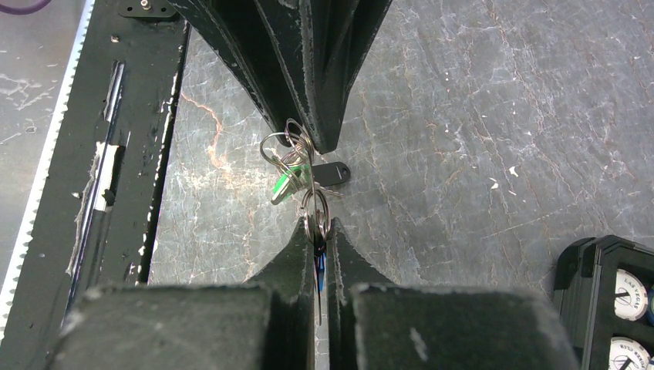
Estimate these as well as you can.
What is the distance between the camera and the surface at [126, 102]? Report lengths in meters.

0.360

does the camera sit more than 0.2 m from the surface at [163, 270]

yes

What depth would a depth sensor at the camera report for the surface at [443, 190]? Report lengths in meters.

0.326

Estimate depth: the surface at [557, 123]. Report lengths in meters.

0.341

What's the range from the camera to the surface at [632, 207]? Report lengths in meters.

0.316

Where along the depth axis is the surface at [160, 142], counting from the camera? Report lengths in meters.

0.347

